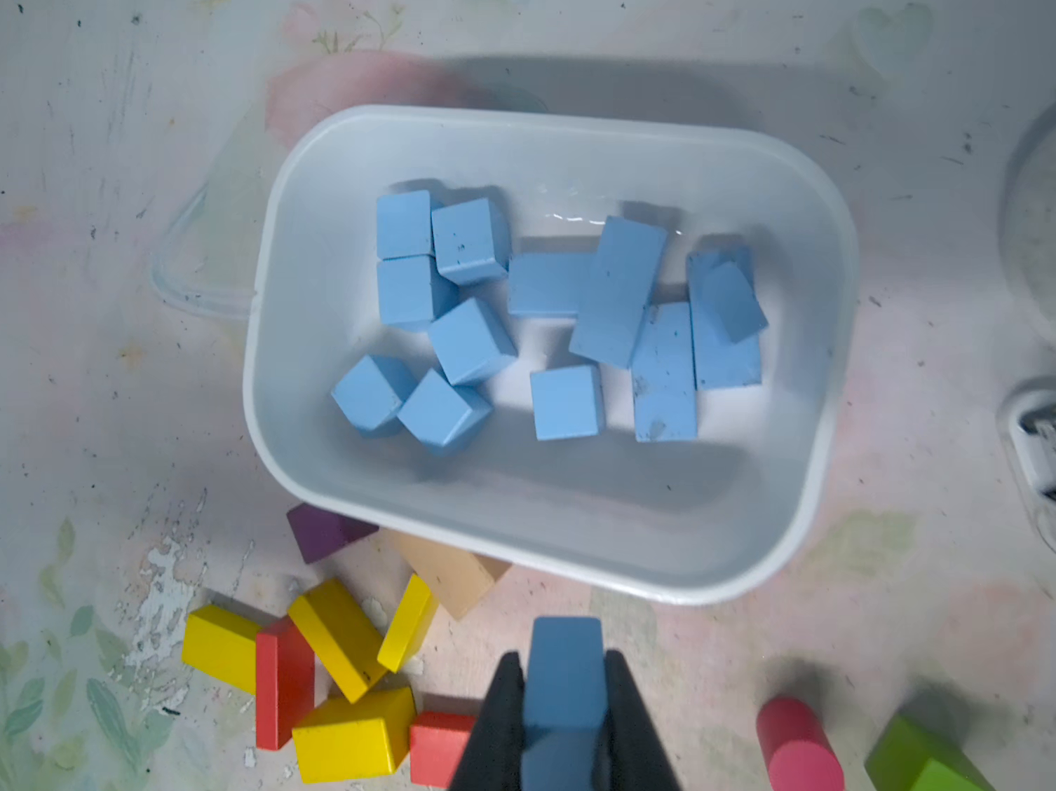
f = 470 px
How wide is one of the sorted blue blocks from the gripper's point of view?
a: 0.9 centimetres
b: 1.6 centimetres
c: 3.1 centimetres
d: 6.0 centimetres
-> c
